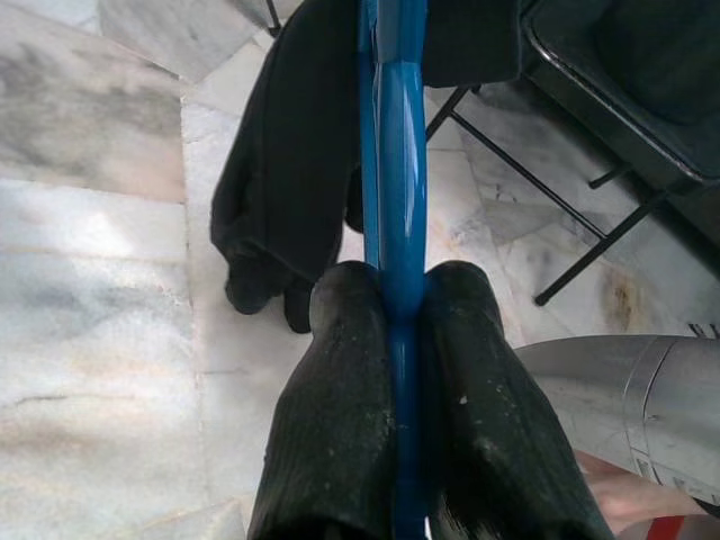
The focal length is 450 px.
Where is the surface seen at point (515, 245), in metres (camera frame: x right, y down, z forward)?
(0.338, -0.059, 0.976)

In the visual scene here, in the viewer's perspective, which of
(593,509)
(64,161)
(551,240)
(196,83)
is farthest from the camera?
(551,240)

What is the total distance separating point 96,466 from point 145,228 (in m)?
0.35

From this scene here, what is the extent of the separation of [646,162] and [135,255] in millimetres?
774

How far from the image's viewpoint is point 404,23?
0.08 m

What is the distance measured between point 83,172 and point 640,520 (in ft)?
3.12

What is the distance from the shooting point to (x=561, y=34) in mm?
633

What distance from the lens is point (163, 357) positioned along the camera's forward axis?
0.67 m

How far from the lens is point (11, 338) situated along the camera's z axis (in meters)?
0.61

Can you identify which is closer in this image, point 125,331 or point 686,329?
point 125,331

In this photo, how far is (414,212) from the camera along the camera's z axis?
0.08m

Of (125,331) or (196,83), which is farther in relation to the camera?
(196,83)

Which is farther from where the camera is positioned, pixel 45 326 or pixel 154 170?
pixel 154 170

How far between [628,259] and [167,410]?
1.05m

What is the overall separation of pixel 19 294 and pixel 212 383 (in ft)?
0.97

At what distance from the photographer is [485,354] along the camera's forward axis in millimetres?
66

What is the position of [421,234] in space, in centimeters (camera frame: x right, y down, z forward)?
(1.1, -0.7, 8.1)

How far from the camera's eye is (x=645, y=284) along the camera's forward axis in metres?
1.06

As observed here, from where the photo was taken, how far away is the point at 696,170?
613 mm

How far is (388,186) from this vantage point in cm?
8.0

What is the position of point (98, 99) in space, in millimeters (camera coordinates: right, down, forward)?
(-460, -304, 776)

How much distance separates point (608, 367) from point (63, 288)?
69.6 cm

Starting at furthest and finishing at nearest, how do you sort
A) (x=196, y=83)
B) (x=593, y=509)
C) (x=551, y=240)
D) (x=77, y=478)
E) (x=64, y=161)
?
1. (x=551, y=240)
2. (x=196, y=83)
3. (x=64, y=161)
4. (x=77, y=478)
5. (x=593, y=509)
